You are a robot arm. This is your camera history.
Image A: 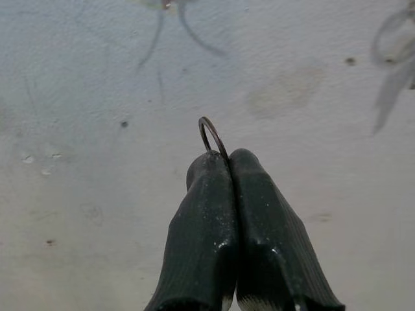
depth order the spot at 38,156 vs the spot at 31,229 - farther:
the spot at 31,229
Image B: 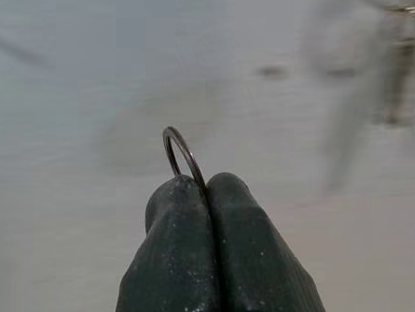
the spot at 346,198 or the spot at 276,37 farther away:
the spot at 346,198
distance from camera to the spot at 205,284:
6.0 centimetres
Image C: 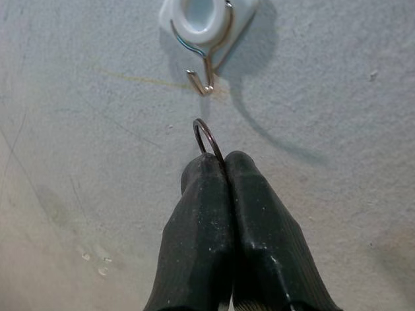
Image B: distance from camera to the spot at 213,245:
6.9 centimetres
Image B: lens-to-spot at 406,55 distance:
16.9 centimetres
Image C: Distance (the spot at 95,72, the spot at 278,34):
12.8 centimetres
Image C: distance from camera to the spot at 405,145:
11.1 centimetres
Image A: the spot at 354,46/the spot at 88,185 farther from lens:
the spot at 88,185
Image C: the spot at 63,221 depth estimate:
29.2 centimetres
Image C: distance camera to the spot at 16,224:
37.1 centimetres
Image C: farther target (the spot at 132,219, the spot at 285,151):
the spot at 132,219
